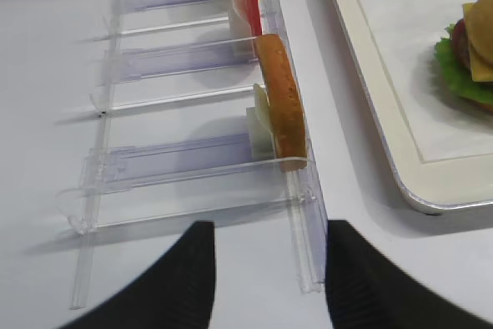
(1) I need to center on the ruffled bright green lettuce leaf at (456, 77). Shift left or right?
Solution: right
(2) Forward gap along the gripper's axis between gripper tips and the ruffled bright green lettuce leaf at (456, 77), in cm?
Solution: 26.3 cm
